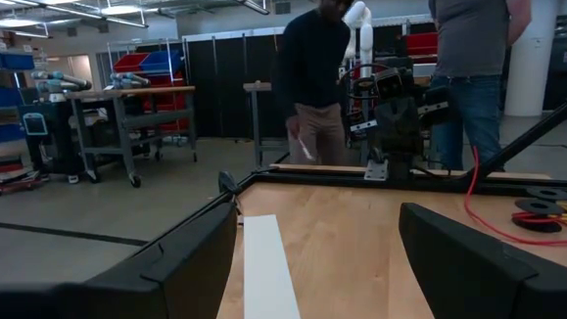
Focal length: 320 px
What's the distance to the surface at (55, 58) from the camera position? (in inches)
approximately 210.2 inches
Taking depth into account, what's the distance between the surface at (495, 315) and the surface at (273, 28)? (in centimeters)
approximately 508.9 centimeters
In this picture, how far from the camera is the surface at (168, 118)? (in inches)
approximately 144.6 inches
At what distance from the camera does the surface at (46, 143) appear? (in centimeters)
approximately 337.2 centimeters
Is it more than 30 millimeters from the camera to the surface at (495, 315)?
yes
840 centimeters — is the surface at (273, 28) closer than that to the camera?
yes
